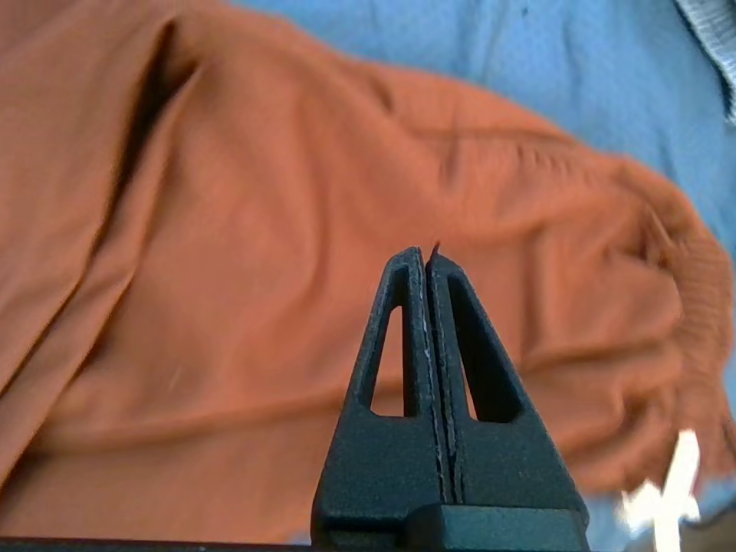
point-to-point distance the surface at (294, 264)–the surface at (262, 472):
8.4 centimeters
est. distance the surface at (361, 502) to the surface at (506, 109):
21.4 centimeters
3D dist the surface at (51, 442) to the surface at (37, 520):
2.6 centimeters
